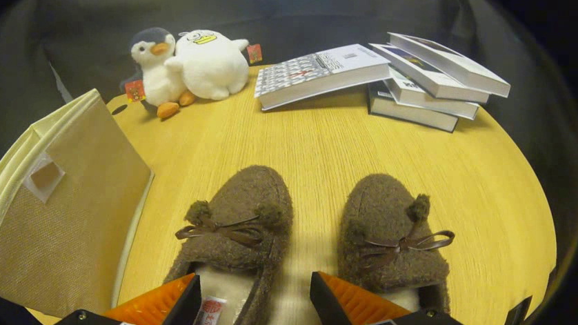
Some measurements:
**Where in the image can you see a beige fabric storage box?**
(63, 223)

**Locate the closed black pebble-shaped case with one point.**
No closed black pebble-shaped case visible.

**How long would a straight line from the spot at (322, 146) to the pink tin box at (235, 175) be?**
Not in view.

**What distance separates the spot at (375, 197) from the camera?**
About 6.9 inches.

